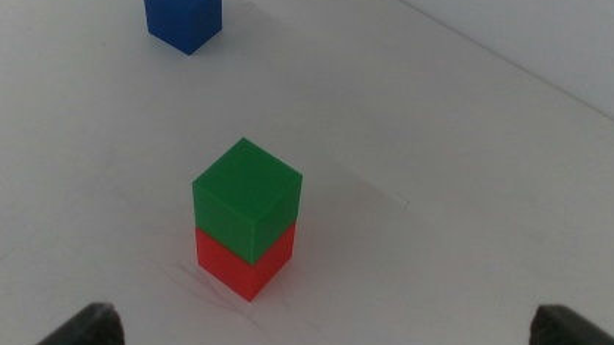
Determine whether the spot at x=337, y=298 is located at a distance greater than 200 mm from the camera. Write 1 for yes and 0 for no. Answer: 1
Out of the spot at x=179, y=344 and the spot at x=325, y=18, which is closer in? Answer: The spot at x=179, y=344
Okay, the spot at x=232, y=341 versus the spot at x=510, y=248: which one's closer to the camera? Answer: The spot at x=232, y=341
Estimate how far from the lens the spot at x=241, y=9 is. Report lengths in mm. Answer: 669 mm
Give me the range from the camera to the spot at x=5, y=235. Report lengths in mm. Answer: 479 mm
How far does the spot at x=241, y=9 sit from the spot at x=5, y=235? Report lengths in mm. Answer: 323 mm
